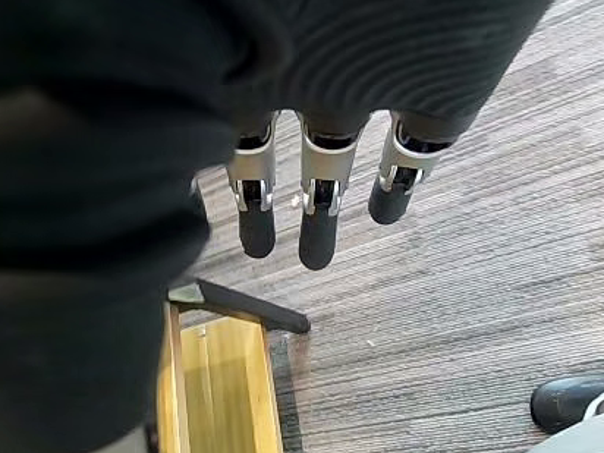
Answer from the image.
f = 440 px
(1) Could you check if point (144, 78) is closer to the camera than 0.03 m?
Solution: No
(2) Okay, point (573, 213) versus point (310, 324): which one's closer to the camera?
Solution: Point (573, 213)
(3) So how far away from us is point (502, 34) in this picture, in metres?
Solution: About 0.07 m
(4) Estimate depth: point (267, 249). Report lengths in metres.
Solution: About 0.17 m
(5) Can you tell how far point (522, 339) is from the camera, in metres?
Solution: About 0.52 m
(6) What's the camera's distance to point (389, 69), in metres?
Solution: About 0.07 m
(7) If you measured straight from point (389, 69) to point (144, 78) with a ruler, what would you get, in metres?
Solution: About 0.04 m
